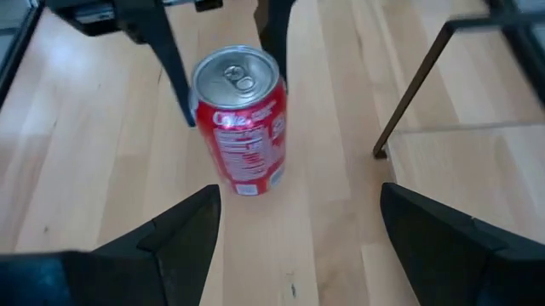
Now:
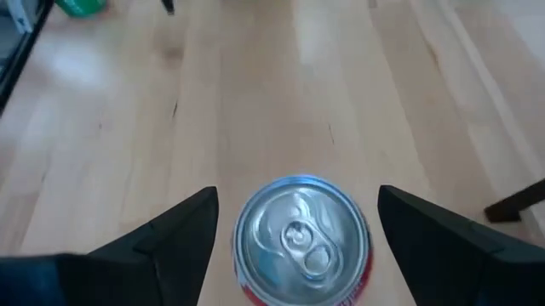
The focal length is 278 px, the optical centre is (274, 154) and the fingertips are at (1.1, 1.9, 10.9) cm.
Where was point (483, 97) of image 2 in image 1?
[388, 73]
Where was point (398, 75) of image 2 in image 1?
[331, 55]
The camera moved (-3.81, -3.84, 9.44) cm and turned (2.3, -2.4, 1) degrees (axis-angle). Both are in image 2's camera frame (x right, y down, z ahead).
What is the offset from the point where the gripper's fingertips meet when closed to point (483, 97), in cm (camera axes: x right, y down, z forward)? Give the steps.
Same point in image 1: (388, 73)
Lens distortion: small
Corrected for the turn = (388, 73) rotated by (-2.3, 2.4, -1) degrees = (399, 82)
Shift in x = 399 - 483 = -84 px
Pixels from centre = 399 - 274 = 125 px
Depth = (focal length · move right - pixels from centre · move ahead) / shift = (278 · (-3.81) - 125 · 9.44) / (-84) = (-1059.18 - 1180) / (-84) = -2239.18 / (-84) = 26.7 cm
Right of the camera ≈ 20.4 cm
Down from the camera ≈ -5.5 cm
From the fingertips = (right, down, depth) - fingertips = (20.4, -5.5, 26.7) - (1.1, 1.9, 10.9) = (19.3, -7.4, 15.8) cm
Between the fingers? no
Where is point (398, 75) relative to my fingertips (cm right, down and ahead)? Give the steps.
Same point in image 1: (331, 55)
Lens distortion: small
Corrected for the turn = (331, 55) rotated by (-2.3, 2.4, -1) degrees = (341, 65)
Shift in x = 341 - 398 = -57 px
Pixels from centre = 341 - 274 = 67 px
Depth = (focal length · move right - pixels from centre · move ahead) / shift = (278 · (-3.81) - 67 · 9.44) / (-57) = (-1059.18 - 632.48) / (-57) = -1691.66 / (-57) = 29.7 cm
Right of the camera = (x - centre x) · depth / focal length = (398 - 274) · 29.7 / 278 = 13.2 cm
Down from the camera = (y - centre y) · depth / focal length = (75 - 154) · 29.7 / 278 = -8.4 cm
From the fingertips = (right, down, depth) - fingertips = (13.2, -8.4, 29.7) - (1.1, 1.9, 10.9) = (12.1, -10.3, 18.8) cm
Between the fingers? no
